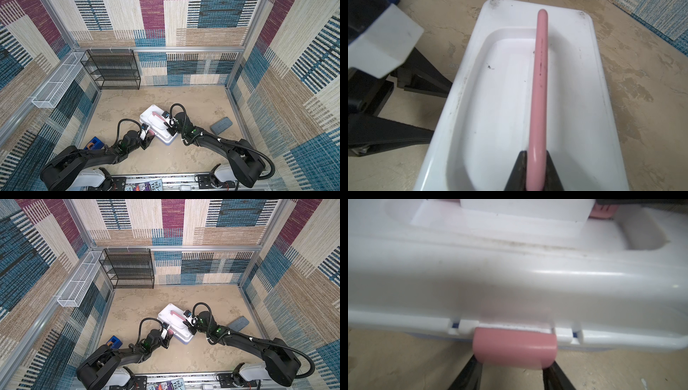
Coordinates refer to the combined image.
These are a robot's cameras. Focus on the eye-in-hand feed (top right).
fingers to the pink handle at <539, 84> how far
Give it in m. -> Around 0.048 meters
